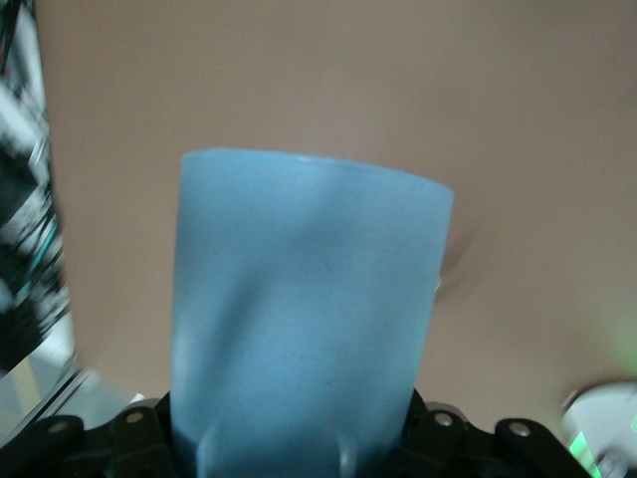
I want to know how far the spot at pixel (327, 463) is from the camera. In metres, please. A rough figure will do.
Approximately 0.09 metres.

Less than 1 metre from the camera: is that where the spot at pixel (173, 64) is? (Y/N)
Y.

